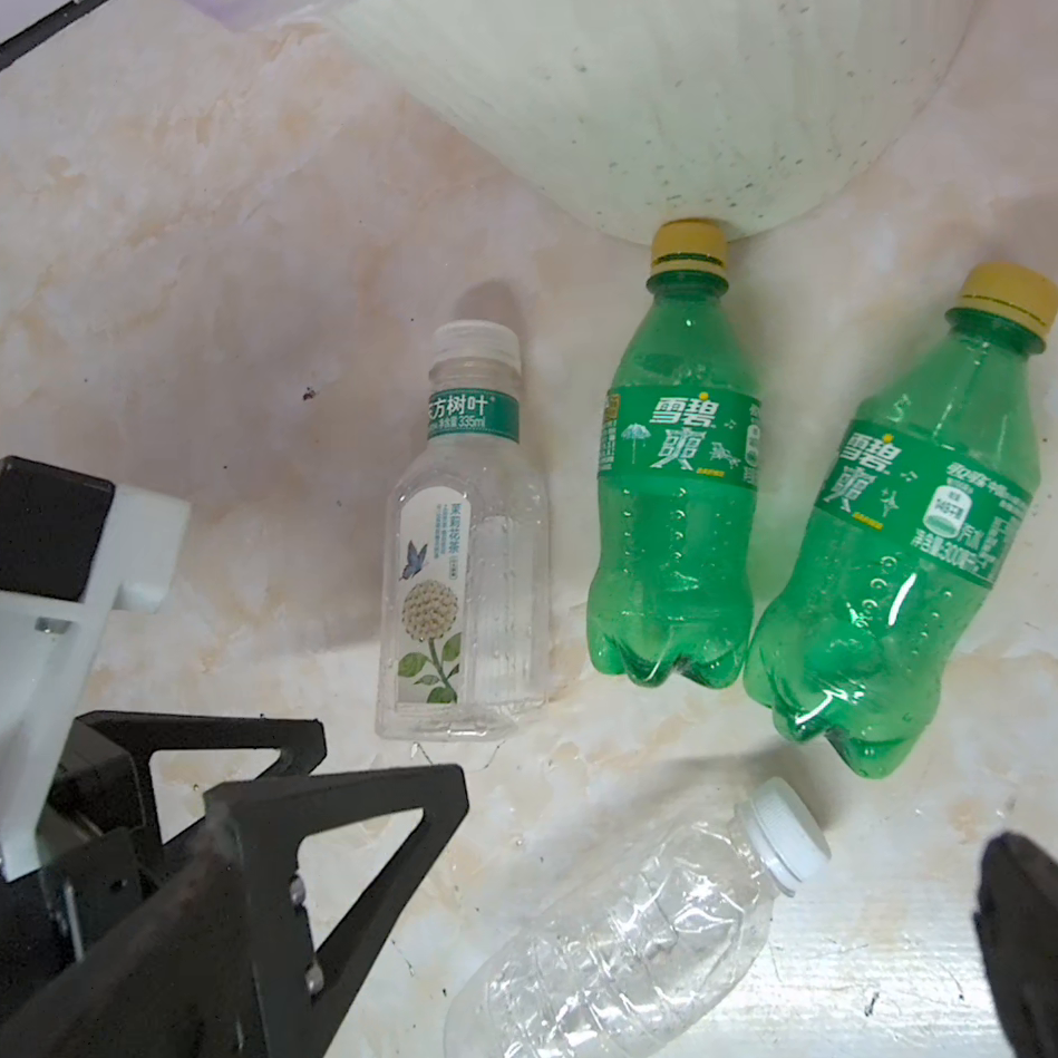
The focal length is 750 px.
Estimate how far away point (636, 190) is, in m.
0.265
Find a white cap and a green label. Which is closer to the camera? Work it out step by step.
White cap: at (788, 842), depth ~ 26.2 cm
Green label: at (929, 498), depth ~ 22.7 cm
Compare the depths: 22.7 < 26.2
Closer to the camera: green label
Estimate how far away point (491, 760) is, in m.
0.343
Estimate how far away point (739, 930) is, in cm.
27.1
